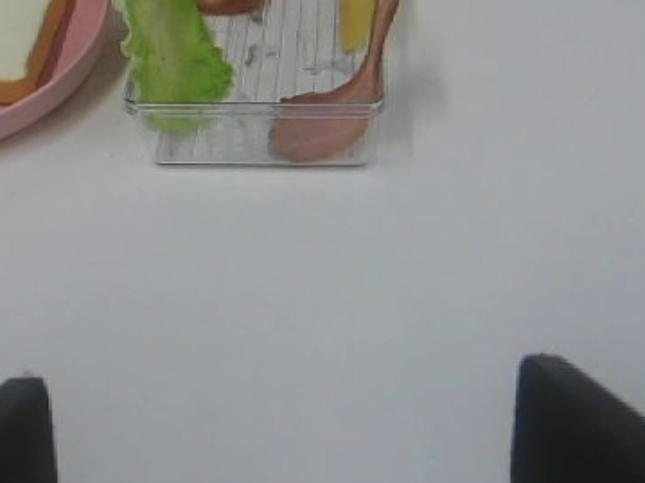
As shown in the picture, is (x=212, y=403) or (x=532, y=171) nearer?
(x=212, y=403)

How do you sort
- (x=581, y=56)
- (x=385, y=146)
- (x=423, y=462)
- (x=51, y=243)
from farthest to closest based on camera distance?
(x=581, y=56) → (x=385, y=146) → (x=51, y=243) → (x=423, y=462)

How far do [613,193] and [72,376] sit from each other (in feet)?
0.906

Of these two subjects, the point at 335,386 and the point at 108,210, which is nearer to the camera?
the point at 335,386

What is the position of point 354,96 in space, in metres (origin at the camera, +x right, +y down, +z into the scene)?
(0.016, -0.074, 0.454)

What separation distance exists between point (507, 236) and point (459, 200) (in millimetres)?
32

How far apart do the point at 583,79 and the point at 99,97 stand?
0.901ft

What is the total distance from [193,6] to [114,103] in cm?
7.2

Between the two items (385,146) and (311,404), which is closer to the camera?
(311,404)

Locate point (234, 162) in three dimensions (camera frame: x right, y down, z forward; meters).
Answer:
(-0.047, -0.042, 0.475)

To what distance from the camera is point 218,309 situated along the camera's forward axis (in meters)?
0.420

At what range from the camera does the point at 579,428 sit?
10.1cm

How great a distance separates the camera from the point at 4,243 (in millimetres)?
447

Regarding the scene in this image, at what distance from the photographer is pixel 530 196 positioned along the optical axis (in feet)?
1.507

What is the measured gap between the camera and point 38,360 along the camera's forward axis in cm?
40.4

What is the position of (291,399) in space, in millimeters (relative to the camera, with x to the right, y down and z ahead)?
(-13, 68, 391)

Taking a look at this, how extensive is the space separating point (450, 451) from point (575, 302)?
0.096 m

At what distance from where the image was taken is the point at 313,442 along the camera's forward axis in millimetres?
378

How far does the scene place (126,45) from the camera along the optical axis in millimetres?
438

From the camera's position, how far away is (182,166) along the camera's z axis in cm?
47.7

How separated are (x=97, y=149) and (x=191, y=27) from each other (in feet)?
0.283

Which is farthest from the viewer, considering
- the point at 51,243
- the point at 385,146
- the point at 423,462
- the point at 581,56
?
the point at 581,56

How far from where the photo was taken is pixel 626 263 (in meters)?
0.432
